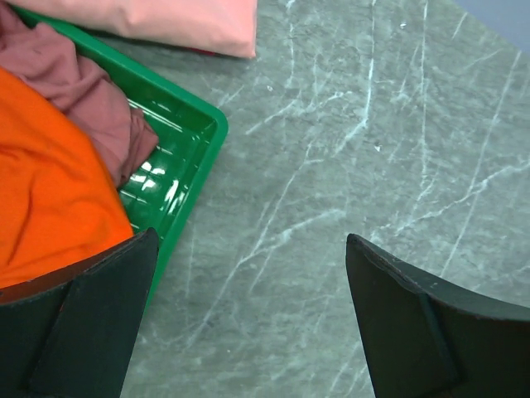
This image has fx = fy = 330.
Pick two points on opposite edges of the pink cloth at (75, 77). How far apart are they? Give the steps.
True size ≈ 5.0 cm
Endpoints: (51, 102), (93, 61)
Apparent size = √((93 − 51)² + (102 − 61)²) = 59 px
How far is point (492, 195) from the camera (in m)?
0.55
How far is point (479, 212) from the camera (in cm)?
53.7
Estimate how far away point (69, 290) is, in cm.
8.3
